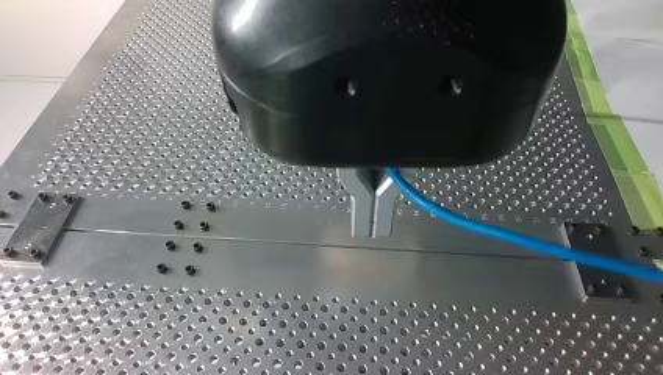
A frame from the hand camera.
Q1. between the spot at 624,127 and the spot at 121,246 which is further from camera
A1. the spot at 624,127

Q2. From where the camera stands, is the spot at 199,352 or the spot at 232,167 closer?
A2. the spot at 199,352

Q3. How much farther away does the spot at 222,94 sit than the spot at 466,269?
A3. roughly 20.0 cm

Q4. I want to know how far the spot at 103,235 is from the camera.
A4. roughly 54.2 cm

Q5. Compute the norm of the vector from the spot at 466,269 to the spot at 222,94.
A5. roughly 44.0 cm

